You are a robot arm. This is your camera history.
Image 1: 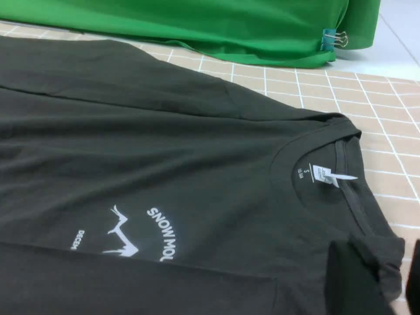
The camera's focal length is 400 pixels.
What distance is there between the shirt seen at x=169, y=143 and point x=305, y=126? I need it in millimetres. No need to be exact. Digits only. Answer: 148
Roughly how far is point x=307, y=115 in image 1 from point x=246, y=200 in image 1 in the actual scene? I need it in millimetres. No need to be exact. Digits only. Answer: 153
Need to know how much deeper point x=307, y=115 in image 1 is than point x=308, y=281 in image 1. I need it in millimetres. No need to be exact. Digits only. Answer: 168
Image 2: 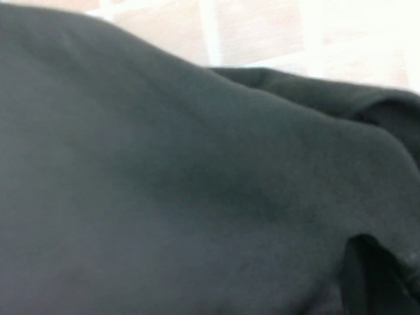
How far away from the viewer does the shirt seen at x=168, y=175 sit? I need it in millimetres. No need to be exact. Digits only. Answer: 172
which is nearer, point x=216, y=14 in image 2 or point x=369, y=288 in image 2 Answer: point x=369, y=288 in image 2
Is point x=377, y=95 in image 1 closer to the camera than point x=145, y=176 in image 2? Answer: no
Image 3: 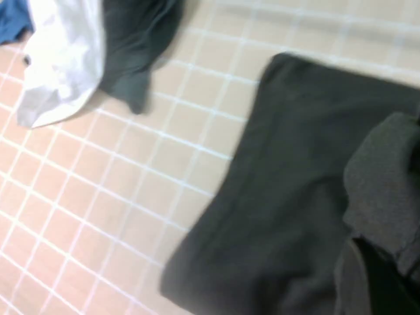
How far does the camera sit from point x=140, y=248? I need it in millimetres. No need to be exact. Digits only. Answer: 375
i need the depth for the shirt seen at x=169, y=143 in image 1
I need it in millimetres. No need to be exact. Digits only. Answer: 398
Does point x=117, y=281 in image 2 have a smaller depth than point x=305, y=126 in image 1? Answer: yes
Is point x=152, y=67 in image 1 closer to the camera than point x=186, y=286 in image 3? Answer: no
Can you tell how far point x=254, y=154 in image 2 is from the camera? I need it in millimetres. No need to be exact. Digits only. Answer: 157
